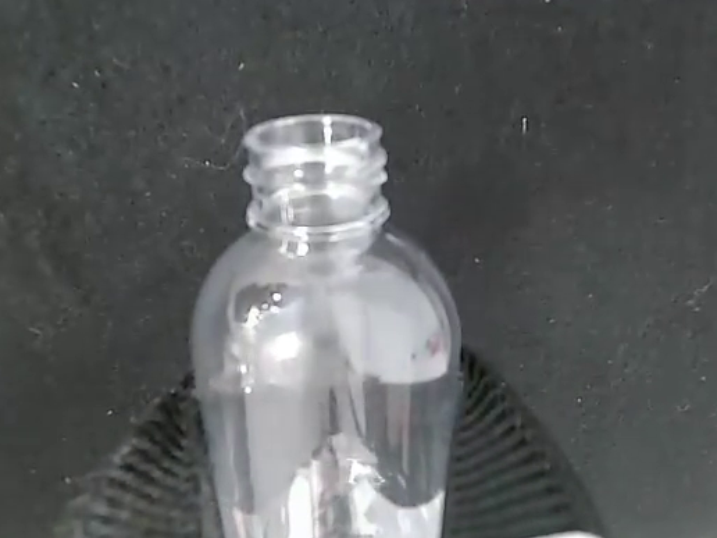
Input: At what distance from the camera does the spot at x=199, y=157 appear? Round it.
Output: That's 0.14 meters.
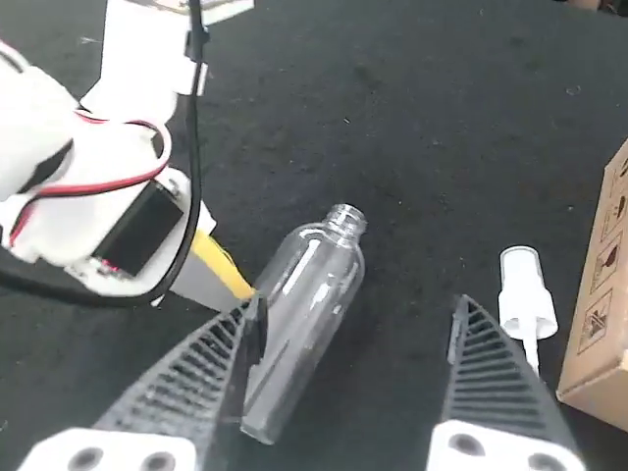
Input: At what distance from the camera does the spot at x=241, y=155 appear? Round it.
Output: That's 0.26 meters.
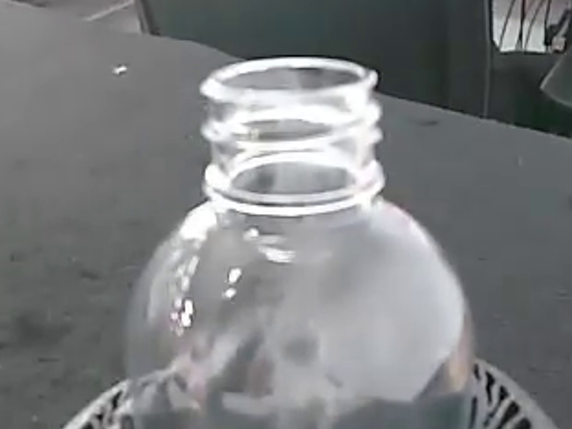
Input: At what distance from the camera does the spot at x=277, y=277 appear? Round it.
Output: That's 0.10 meters.
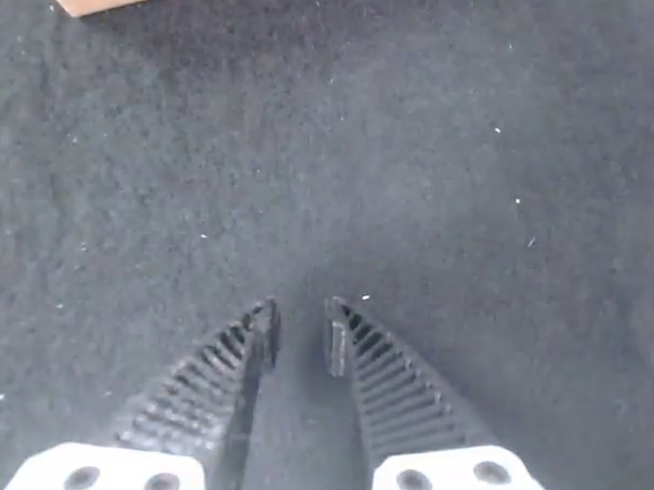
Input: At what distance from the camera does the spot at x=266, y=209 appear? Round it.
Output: That's 0.14 meters.
